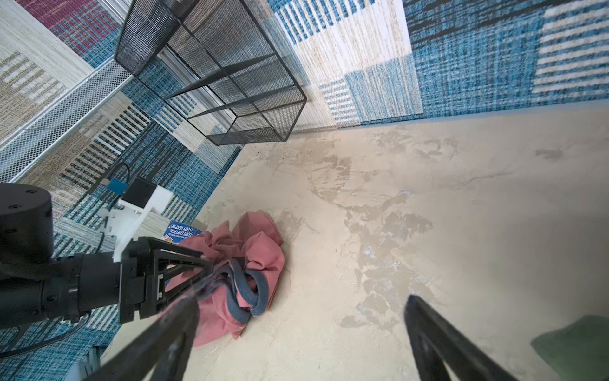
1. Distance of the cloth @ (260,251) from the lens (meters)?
Approximately 0.362 meters.
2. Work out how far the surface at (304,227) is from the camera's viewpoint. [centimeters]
About 40.4 centimeters.
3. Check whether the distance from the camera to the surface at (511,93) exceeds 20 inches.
No
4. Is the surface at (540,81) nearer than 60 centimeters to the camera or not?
Yes
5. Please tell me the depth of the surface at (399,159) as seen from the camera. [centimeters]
About 36.9 centimeters.
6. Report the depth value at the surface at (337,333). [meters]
0.274 meters.
